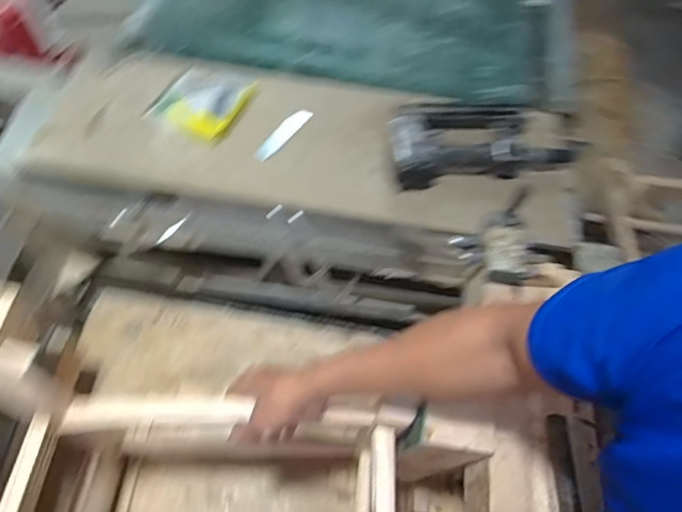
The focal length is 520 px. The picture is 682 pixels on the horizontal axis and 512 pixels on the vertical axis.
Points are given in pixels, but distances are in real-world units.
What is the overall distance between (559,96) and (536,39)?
0.186 m

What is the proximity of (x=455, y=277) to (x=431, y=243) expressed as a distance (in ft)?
0.588

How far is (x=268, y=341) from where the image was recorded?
42.98 inches

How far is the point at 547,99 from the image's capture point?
110.0 cm

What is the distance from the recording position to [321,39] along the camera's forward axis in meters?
1.101

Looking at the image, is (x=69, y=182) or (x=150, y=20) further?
(x=150, y=20)

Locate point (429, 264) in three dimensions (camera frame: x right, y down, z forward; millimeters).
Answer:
(148, 14, 893)

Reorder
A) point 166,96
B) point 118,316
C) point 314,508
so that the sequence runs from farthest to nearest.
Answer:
point 118,316 → point 314,508 → point 166,96

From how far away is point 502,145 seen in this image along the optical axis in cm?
78.9

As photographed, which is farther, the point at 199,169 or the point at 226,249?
the point at 226,249

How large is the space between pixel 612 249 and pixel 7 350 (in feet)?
2.698

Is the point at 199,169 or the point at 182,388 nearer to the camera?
the point at 199,169

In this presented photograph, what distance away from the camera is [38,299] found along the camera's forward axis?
0.910 metres

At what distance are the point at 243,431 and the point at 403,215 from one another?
37.9 centimetres

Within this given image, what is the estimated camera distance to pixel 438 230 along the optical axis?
2.578ft

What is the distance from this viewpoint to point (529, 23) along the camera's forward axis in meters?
1.242

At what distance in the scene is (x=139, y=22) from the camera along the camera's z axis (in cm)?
105.7

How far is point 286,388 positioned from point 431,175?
0.408 meters

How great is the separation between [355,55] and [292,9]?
0.165 meters

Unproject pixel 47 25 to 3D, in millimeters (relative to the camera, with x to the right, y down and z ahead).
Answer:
(-834, -657, 1419)

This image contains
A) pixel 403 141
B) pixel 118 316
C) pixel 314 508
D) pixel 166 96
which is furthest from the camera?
pixel 118 316

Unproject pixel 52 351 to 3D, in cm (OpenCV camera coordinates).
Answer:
(-50.3, 16.7, 87.3)

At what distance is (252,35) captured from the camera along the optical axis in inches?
44.04
